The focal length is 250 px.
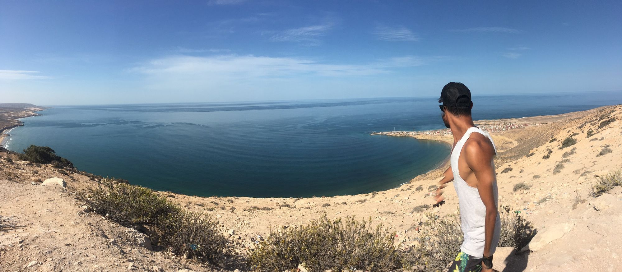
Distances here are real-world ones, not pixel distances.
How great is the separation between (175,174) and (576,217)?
114 feet

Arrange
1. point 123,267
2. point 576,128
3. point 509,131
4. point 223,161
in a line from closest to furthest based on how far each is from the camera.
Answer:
1. point 123,267
2. point 576,128
3. point 223,161
4. point 509,131

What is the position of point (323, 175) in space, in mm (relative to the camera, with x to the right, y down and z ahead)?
(1583, 4926, 31906)

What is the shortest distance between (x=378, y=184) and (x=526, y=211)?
21.0 m

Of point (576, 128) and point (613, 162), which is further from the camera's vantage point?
point (576, 128)

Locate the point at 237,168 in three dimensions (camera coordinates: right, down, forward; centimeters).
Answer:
(-992, 440, 3422)

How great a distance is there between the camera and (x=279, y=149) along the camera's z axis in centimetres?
4716

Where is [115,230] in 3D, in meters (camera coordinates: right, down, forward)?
(-3.69, 1.78, 4.79)

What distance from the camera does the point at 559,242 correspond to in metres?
2.96

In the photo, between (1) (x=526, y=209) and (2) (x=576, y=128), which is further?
(2) (x=576, y=128)

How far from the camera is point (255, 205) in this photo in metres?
14.1

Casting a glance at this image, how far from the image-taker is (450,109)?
1.94m

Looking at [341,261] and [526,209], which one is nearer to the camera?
[341,261]

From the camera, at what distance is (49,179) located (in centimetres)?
830

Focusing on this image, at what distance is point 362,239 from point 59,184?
957cm

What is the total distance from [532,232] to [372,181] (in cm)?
2499

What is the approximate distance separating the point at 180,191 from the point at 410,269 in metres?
26.1

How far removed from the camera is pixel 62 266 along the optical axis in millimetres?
3273

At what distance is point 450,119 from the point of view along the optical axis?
78.9 inches

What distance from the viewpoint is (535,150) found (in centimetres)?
1984

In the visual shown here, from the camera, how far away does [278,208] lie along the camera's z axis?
42.8ft

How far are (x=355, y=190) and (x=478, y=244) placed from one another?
80.3 feet

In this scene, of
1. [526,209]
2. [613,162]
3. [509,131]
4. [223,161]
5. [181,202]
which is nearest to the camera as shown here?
[526,209]
